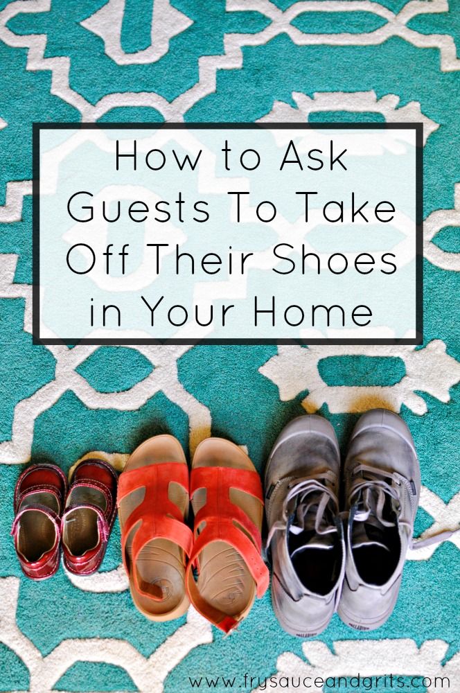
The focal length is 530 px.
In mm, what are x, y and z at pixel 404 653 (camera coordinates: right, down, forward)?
(318, 559, 971)

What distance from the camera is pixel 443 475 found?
3.29 ft

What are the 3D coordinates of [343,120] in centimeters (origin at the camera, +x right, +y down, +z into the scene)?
(22, -44, 104)

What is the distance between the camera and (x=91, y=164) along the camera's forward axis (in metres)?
1.05

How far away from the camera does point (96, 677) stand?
0.97 metres

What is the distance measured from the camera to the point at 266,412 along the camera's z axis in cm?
102

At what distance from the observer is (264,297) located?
1.04m

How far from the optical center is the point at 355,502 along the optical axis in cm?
94

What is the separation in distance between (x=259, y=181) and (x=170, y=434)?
52 centimetres

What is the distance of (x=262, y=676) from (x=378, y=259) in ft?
2.63

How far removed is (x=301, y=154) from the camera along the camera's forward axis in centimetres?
104

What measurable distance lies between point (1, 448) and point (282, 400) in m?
0.54

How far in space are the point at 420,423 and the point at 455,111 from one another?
0.61 meters

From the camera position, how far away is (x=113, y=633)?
3.19 ft

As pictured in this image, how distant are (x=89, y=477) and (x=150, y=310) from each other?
1.10 feet

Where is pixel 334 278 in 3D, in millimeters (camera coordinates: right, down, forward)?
(203, -131, 1039)

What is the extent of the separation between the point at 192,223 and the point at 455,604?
2.84 feet

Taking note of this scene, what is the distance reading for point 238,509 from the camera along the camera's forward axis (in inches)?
37.5
